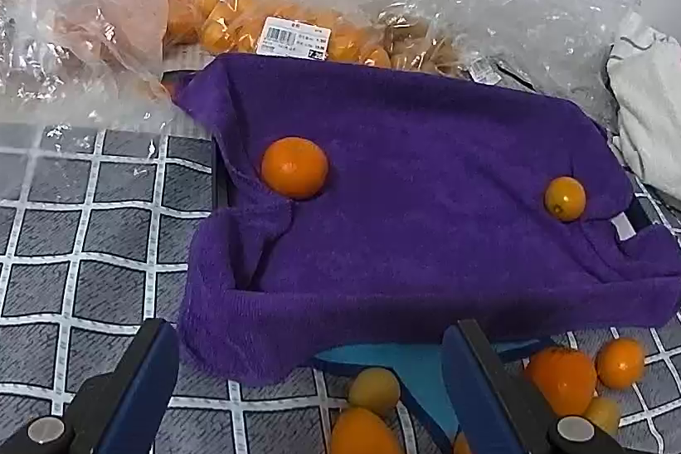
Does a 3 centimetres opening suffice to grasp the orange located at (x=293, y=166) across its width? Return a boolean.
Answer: False
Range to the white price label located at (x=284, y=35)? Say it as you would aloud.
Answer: Forty-two centimetres.
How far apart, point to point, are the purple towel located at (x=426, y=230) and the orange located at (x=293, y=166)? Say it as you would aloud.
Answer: Ten centimetres.
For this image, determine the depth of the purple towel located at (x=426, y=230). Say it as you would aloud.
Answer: Thirty-two centimetres.
